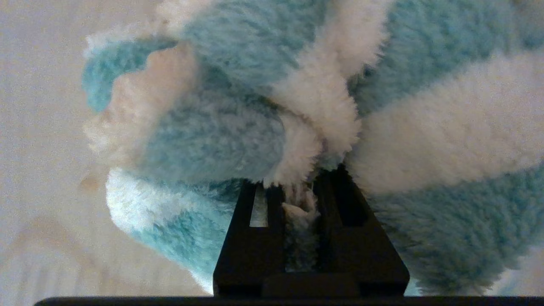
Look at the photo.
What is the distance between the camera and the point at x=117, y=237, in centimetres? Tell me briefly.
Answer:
From the lens, the point at x=117, y=237 is about 15.0 cm away.
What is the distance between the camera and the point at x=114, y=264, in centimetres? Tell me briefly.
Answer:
From the lens, the point at x=114, y=264 is about 15.1 cm away.
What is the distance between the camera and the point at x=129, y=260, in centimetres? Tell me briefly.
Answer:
From the lens, the point at x=129, y=260 is about 15.0 cm away.
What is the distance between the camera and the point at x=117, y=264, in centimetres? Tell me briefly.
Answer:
From the lens, the point at x=117, y=264 is about 15.0 cm away.
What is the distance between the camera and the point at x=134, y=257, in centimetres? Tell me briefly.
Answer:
From the lens, the point at x=134, y=257 is about 15.0 cm away.
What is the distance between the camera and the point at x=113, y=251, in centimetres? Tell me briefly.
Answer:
From the lens, the point at x=113, y=251 is about 15.0 cm away.
